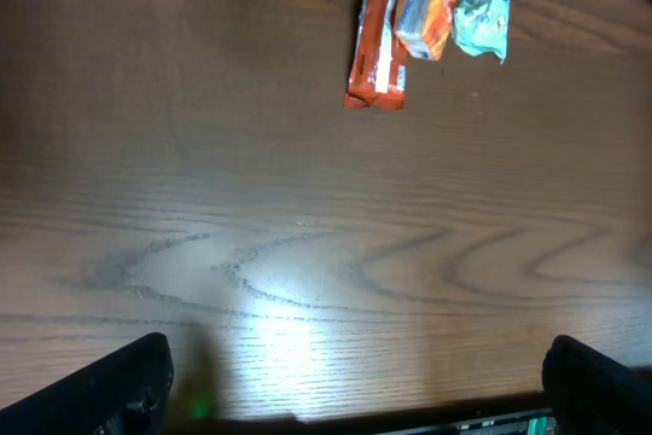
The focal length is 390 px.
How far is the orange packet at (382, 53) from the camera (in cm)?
30.6
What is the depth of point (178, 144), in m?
0.309
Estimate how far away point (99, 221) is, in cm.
30.8
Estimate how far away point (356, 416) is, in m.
0.410
